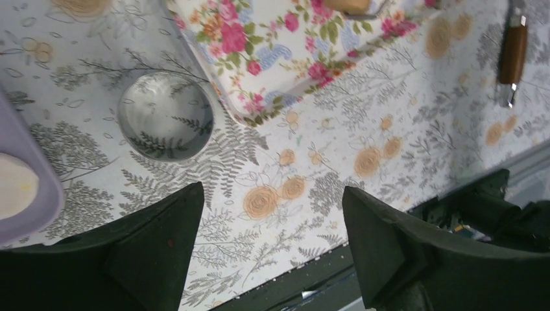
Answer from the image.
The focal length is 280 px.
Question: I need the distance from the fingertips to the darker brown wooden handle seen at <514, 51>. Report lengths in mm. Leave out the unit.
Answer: 432

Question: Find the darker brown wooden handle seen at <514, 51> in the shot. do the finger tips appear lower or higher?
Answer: lower

